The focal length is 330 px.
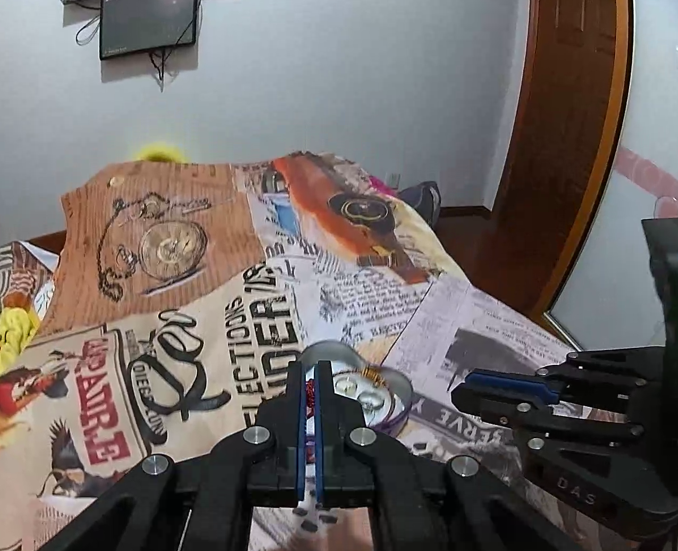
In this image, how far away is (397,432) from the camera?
23.3 centimetres

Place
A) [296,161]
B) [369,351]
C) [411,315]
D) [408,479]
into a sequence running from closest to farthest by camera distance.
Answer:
[408,479] → [369,351] → [411,315] → [296,161]

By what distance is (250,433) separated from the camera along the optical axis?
78 mm

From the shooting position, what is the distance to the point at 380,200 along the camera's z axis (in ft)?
2.497

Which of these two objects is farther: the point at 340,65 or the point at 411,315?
the point at 340,65

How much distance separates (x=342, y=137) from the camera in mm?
1508

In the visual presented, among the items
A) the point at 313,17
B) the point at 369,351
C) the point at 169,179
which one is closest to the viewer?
the point at 369,351

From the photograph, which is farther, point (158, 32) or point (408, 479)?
point (158, 32)

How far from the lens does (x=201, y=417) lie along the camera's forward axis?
0.225 m

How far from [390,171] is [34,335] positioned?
1.720 m

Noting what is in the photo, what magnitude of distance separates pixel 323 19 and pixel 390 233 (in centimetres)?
111.9

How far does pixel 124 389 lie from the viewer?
0.234 metres

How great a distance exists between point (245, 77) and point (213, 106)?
0.591 feet

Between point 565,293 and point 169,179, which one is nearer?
point 169,179

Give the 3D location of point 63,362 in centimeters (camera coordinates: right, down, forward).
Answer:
(-31.5, 9.8, 26.6)

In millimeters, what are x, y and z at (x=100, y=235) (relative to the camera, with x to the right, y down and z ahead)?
(-426, -78, 473)

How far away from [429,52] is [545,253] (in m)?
1.344

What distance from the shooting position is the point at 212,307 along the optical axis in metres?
0.362

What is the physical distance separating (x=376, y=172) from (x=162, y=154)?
42.60 inches

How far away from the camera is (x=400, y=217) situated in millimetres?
746

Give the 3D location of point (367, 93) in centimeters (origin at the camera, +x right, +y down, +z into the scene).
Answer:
(15.1, -87.9, 141.0)

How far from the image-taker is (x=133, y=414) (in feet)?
0.735

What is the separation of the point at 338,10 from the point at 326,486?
1.616 metres
